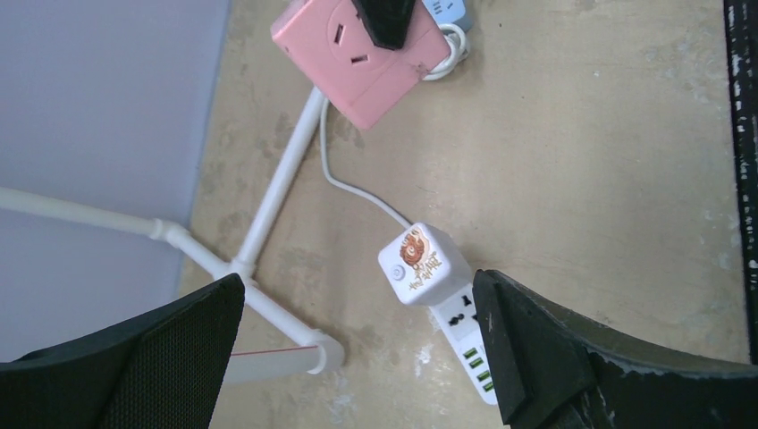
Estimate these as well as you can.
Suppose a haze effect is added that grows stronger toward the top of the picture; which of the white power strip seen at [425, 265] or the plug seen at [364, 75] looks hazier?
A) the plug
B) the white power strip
A
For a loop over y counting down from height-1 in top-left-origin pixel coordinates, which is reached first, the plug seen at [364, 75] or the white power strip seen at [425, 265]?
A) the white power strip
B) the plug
A
